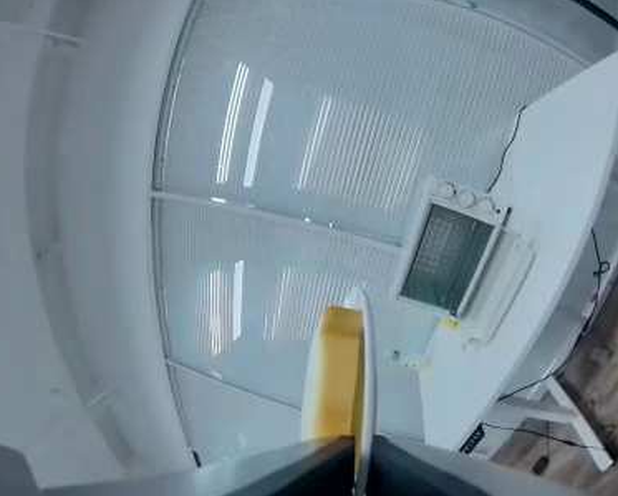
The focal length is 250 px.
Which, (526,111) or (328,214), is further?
(328,214)

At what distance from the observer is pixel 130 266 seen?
4.957ft

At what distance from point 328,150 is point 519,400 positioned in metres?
1.252

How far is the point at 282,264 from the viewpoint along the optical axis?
1186 mm

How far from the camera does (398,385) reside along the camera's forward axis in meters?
1.115

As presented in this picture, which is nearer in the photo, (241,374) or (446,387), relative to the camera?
(446,387)

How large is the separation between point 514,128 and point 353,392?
44.19 inches

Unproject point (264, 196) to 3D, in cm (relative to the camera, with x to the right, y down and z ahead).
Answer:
(-20.0, -23.0, 115.6)

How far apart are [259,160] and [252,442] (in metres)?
1.920

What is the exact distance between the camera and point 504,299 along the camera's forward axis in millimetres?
469

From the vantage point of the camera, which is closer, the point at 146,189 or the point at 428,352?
the point at 428,352

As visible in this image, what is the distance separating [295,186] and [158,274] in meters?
1.004

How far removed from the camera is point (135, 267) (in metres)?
1.496

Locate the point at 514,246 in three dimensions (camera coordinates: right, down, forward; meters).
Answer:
(0.446, -0.027, 0.447)

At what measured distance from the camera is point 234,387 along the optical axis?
1471mm

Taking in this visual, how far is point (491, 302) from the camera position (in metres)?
0.496

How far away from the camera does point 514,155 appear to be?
2.253 ft
